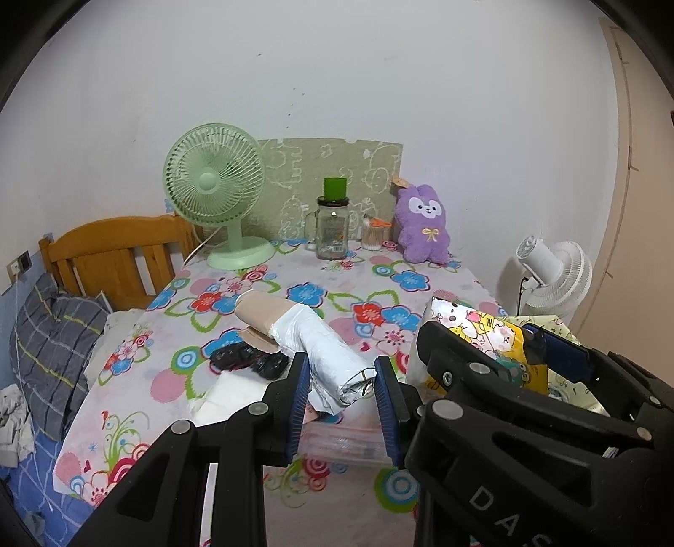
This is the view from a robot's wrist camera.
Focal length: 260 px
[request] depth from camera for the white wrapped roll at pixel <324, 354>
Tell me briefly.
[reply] The distance from the camera to the white wrapped roll at pixel <324, 354> is 11.4 cm.
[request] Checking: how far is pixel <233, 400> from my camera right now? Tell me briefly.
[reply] In camera coordinates, pixel <233, 400> has a depth of 24.3 cm.
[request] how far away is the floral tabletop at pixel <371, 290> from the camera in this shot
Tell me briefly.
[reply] The floral tabletop at pixel <371, 290> is at a depth of 48.4 cm.
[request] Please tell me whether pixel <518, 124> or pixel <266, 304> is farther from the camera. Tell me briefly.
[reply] Of pixel <518, 124> and pixel <266, 304>, the one sitting further away is pixel <518, 124>.
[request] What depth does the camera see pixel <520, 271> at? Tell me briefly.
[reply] From where the picture was taken, pixel <520, 271> is about 81.1 cm away.
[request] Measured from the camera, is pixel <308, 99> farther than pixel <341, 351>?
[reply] Yep
